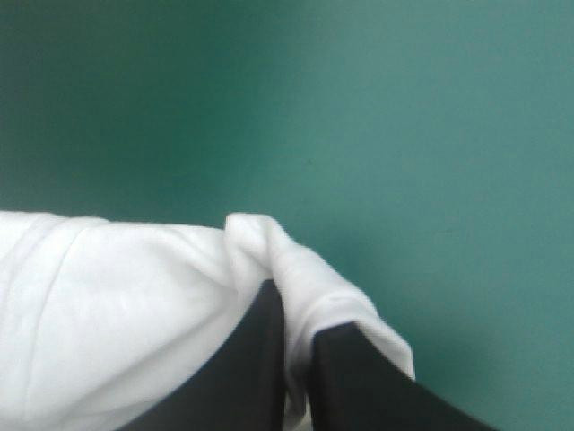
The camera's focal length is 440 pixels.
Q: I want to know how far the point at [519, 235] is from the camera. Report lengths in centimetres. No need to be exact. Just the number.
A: 15
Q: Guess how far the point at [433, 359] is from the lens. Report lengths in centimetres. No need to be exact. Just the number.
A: 15
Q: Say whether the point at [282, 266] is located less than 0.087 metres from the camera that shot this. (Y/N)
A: N.
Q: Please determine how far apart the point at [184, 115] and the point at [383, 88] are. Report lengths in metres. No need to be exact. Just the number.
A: 0.08
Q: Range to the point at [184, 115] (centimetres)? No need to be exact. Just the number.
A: 17
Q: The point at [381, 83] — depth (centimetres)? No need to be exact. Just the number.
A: 17
